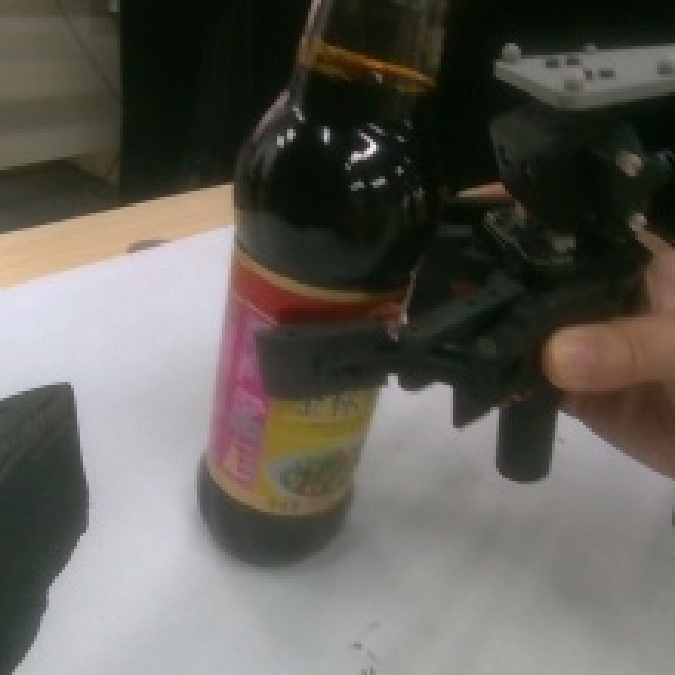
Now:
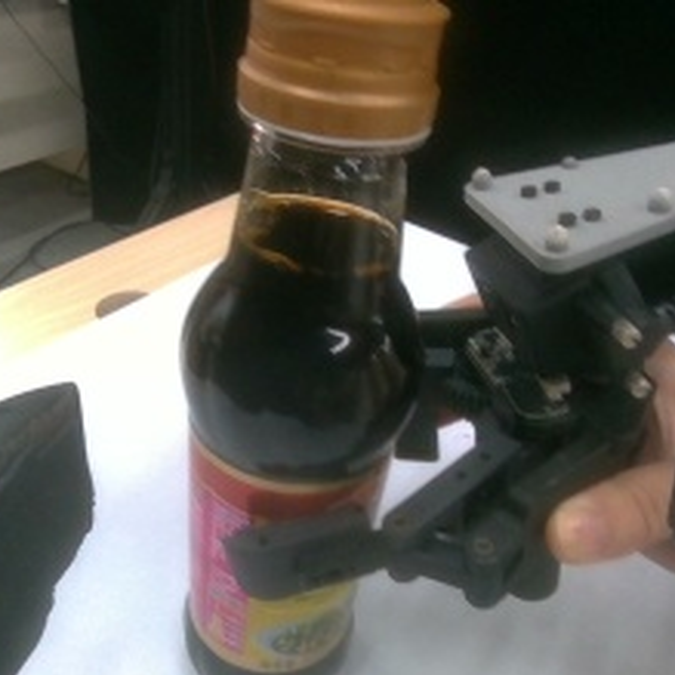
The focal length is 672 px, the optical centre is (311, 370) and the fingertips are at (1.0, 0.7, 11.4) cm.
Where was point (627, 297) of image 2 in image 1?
[630, 145]
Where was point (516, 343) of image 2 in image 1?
[529, 202]
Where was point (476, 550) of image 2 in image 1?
[479, 348]
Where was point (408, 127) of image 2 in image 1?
out of view
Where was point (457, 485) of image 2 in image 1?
[467, 309]
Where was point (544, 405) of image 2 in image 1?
[550, 254]
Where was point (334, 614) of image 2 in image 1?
[341, 458]
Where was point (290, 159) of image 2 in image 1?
out of view
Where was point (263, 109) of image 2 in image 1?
out of view
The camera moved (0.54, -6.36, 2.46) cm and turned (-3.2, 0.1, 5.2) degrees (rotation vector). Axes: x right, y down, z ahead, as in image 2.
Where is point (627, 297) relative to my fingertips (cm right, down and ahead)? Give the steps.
In image 1: (630, 145)
Lens distortion: small
With the camera's turn undone = (630, 145) rotated by (3.2, -0.1, -5.2) degrees = (612, 74)
Shift in y = 74 − 297 = -223 px
Pixels from centre = 74 − 370 = -296 px
Depth = (focal length × move down − pixels from centre × move ahead) / shift = (672 × (-6.36) − (-296) × 2.46) / (-223) = (-4273.92 − (-728.16)) / (-223) = -3545.76 / (-223) = 15.9 cm
Right of the camera = (x − centre x) × depth / focal length = (627 − 311) × 15.9 / 672 = 7.5 cm
Down from the camera = (y − centre y) × depth / focal length = (297 − 370) × 15.9 / 672 = -1.7 cm
Offset = (right, down, depth) − fingertips = (7.5, -1.7, 15.9) − (1.0, 0.7, 11.4) = (6.5, -2.4, 4.5) cm
Between the fingers? no
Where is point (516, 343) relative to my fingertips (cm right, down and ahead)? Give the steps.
In image 1: (529, 202)
Lens distortion: small
With the camera's turn undone = (529, 202) rotated by (3.2, -0.1, -5.2) degrees = (513, 142)
Shift in y = 142 − 343 = -201 px
Pixels from centre = 142 − 370 = -228 px
Depth = (focal length × move down − pixels from centre × move ahead) / shift = (672 × (-6.36) − (-228) × 2.46) / (-201) = (-4273.92 − (-560.88)) / (-201) = -3713.04 / (-201) = 18.5 cm
Right of the camera = (x − centre x) × depth / focal length = (516 − 311) × 18.5 / 672 = 5.6 cm
Down from the camera = (y − centre y) × depth / focal length = (343 − 370) × 18.5 / 672 = -0.7 cm
Offset = (right, down, depth) − fingertips = (5.6, -0.7, 18.5) − (1.0, 0.7, 11.4) = (4.6, -1.4, 7.1) cm
Between the fingers? no
